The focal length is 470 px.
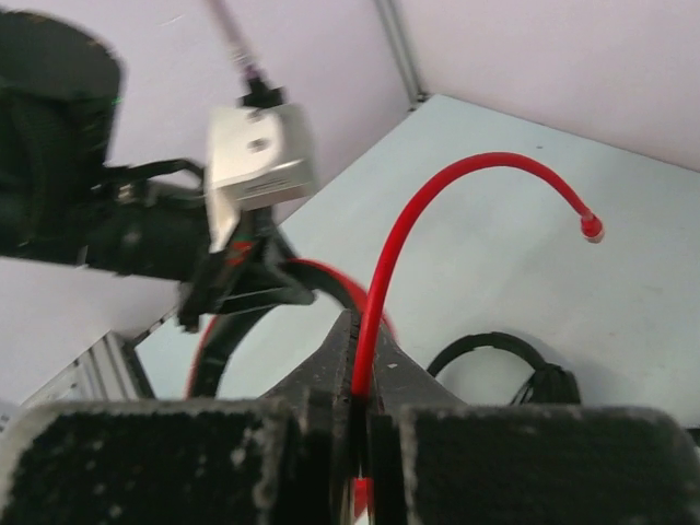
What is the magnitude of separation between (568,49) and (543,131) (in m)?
0.137

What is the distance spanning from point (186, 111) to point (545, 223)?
1.807 ft

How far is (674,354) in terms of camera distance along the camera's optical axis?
45.1 centimetres

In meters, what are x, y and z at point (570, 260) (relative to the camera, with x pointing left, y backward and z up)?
(-0.266, -0.560, 0.002)

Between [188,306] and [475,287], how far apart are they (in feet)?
1.310

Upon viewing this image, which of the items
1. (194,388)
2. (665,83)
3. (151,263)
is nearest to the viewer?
(151,263)

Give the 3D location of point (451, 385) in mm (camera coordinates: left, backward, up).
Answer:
(-113, -522, -137)

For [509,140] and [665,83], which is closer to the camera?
[665,83]

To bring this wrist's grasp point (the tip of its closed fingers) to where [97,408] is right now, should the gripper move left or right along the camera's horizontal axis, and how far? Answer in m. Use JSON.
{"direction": "left", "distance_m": 0.021}

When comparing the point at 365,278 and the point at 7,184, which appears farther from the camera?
the point at 365,278

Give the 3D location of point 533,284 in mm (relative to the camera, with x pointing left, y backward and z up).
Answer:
(-220, -560, -27)

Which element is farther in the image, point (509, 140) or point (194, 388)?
point (509, 140)

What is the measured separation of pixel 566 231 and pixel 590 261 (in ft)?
0.183

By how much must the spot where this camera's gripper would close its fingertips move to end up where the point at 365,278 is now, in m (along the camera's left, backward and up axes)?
(-0.020, -0.522, -0.004)

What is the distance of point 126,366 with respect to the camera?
75.7 centimetres

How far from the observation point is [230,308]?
1.045 feet

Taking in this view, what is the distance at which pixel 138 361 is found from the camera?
2.510ft

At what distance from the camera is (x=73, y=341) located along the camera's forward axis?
797mm

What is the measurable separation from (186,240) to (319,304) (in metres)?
0.423

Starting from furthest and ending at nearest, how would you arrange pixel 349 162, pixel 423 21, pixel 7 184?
pixel 349 162
pixel 423 21
pixel 7 184

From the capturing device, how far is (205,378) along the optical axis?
342 millimetres

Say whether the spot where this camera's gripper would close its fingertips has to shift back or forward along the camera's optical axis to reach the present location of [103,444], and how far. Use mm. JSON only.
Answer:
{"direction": "back", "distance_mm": 116}

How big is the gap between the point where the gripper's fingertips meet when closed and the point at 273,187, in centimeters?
9.2

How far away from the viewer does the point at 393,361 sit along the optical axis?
0.323 ft

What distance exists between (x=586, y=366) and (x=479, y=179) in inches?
12.91

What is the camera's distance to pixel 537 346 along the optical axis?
0.510 meters

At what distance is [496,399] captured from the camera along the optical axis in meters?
0.492
